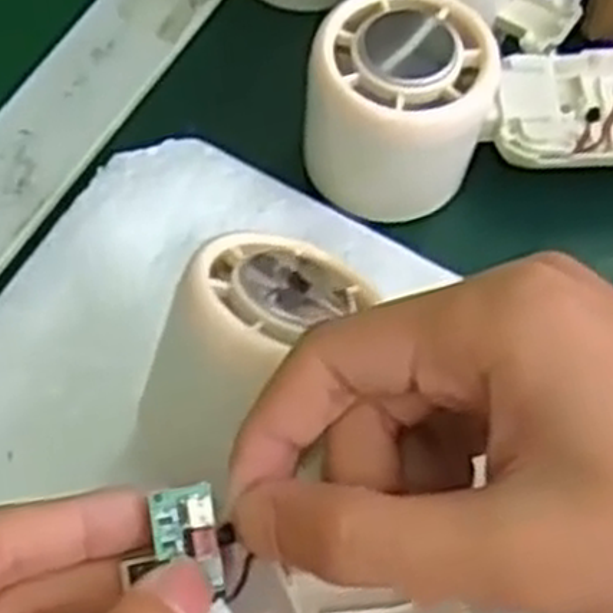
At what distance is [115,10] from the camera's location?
418mm

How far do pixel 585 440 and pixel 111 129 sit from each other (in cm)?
23.1

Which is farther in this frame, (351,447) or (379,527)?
(351,447)

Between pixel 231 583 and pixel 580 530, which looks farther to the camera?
pixel 231 583

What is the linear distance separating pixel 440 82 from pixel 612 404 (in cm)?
14.8

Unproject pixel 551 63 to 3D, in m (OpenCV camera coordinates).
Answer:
(0.080, -0.080, 0.378)

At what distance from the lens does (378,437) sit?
0.25 m

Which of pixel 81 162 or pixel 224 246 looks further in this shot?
pixel 81 162

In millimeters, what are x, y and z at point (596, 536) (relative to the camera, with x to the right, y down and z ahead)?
(55, 44, 216)

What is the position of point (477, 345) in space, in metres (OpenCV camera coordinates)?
(0.034, 0.008, 0.225)

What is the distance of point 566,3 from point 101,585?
258 mm

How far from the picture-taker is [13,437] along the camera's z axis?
0.32 meters

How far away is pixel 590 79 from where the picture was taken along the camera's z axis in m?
0.38

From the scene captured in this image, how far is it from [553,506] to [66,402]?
0.17 meters

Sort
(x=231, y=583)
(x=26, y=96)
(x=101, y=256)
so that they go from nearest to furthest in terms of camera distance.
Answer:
(x=231, y=583)
(x=101, y=256)
(x=26, y=96)

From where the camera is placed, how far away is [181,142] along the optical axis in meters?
0.37

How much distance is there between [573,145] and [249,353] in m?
0.15

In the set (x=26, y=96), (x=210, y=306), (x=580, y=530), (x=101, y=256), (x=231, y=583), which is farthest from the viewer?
(x=26, y=96)

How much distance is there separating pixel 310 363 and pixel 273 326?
1.25 inches

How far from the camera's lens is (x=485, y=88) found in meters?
0.34

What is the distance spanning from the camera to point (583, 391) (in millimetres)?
219

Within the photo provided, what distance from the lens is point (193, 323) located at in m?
0.27

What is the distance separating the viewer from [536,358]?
0.22 metres
